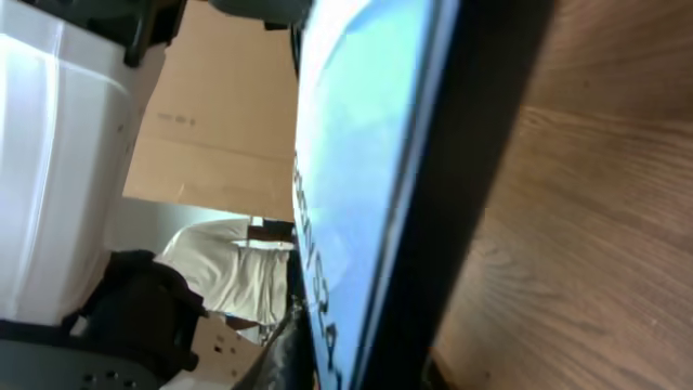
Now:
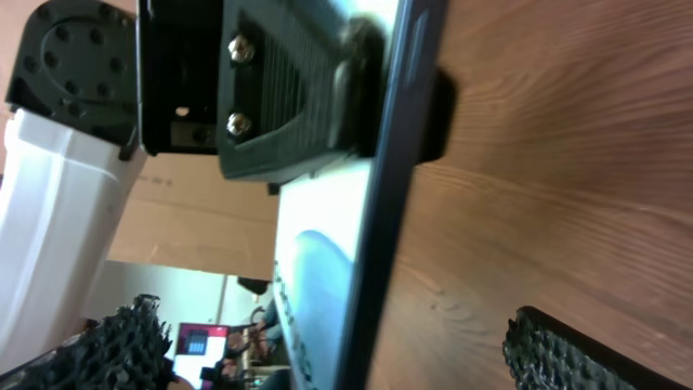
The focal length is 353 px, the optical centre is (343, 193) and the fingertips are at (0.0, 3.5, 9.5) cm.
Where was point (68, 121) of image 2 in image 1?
[57, 12]
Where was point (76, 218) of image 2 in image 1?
[82, 138]
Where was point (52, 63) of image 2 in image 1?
out of view
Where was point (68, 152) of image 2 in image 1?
[63, 52]
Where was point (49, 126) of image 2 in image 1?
[35, 17]
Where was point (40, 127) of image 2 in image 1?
[25, 19]
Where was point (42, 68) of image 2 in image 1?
out of view
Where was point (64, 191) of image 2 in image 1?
[65, 105]
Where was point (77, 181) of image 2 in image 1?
[79, 94]
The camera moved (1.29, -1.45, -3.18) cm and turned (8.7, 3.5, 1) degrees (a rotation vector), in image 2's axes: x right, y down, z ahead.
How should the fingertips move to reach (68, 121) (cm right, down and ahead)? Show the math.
Same point in image 1: (57, 12)
Lens distortion: small
Without the rotation = (57, 12) rotated by (-8.7, -3.5, -1) degrees = (37, 73)
Parallax in y = 73 − 121 = -48 px
Pixels from centre = 73 − 193 = -120 px
Depth = (focal length × move down − pixels from centre × move ahead) / parallax = (353 × (-1.45) − (-120) × (-3.18)) / (-48) = (-511.85 − 381.6) / (-48) = -893.45 / (-48) = 18.6 cm
Right of the camera ≈ -14.7 cm
Down from the camera ≈ -3.8 cm
Offset = (right, down, depth) − fingertips = (-14.7, -3.8, 18.6) − (0.0, 3.5, 9.5) = (-14.7, -7.3, 9.1) cm
Between the fingers? no
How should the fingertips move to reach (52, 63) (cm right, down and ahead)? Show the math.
Same point in image 1: out of view, so can't triangulate
Depth ≈ 17.0 cm
Right of the camera ≈ -14.2 cm
Down from the camera ≈ -6.4 cm
Offset = (right, down, depth) − fingertips = (-14.2, -6.4, 17.0) − (0.0, 3.5, 9.5) = (-14.2, -9.9, 7.5) cm
Between the fingers? no
